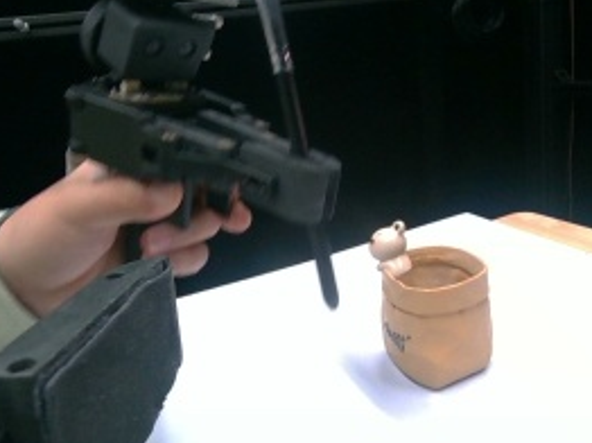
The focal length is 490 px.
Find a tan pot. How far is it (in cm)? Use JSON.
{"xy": [434, 315], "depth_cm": 31.3}
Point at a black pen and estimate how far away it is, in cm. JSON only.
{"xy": [290, 96], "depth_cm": 19.8}
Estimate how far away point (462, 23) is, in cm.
129.0
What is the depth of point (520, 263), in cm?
50.5
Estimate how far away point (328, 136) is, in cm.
120.1
